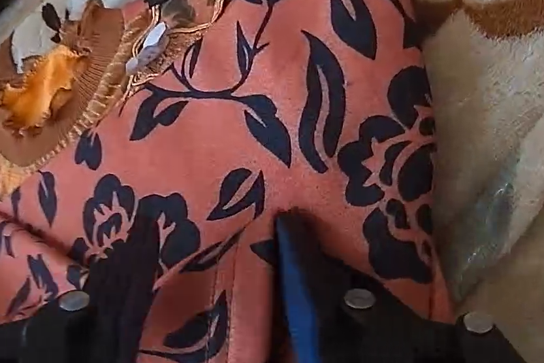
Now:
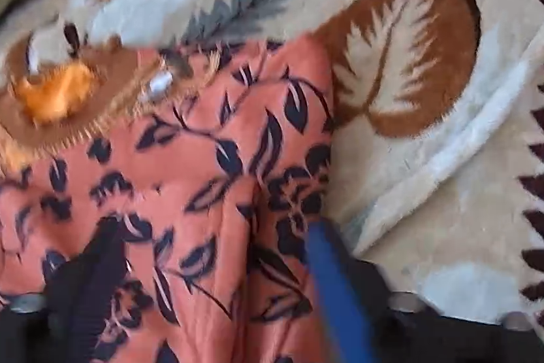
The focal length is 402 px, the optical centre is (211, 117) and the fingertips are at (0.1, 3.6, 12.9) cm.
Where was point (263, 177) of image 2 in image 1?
[327, 147]
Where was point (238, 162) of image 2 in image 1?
[281, 128]
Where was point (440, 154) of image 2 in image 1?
out of view
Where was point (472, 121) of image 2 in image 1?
out of view
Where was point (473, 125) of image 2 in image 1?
out of view
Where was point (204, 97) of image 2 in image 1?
[211, 39]
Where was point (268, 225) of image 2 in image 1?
[349, 231]
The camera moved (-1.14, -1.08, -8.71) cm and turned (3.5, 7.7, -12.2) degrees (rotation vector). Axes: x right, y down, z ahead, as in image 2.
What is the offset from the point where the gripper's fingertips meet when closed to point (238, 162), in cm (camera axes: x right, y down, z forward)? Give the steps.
Match in image 1: (281, 128)
Lens distortion: small
With the camera's turn undone = (281, 128) rotated by (-3.5, -7.7, 12.2) degrees = (220, 161)
Parallax in x = 220 - 238 = -18 px
Pixels from centre = 220 - 211 = 9 px
Depth = (focal length × move right - pixels from centre × move ahead) / parallax = (402 × (-1.14) - 9 × (-8.71)) / (-18) = (-458.28 - (-78.39)) / (-18) = -379.89 / (-18) = 21.1 cm
Right of the camera = (x - centre x) × depth / focal length = (238 - 211) × 21.1 / 402 = 1.4 cm
Down from the camera = (y - centre y) × depth / focal length = (162 - 117) × 21.1 / 402 = 2.4 cm
Offset = (right, down, depth) - fingertips = (1.4, 2.4, 21.1) - (0.1, 3.6, 12.9) = (1.3, -1.2, 8.2) cm
Would the fingertips close on that exact spot? no
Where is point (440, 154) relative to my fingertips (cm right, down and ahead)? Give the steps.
Match in image 1: out of view, so can't triangulate
Estimated depth ≈ 17.6 cm
Right of the camera ≈ 11.3 cm
Down from the camera ≈ 1.8 cm
Offset = (right, down, depth) - fingertips = (11.3, 1.8, 17.6) - (0.1, 3.6, 12.9) = (11.2, -1.8, 4.7) cm
Would the fingertips close on that exact spot? no
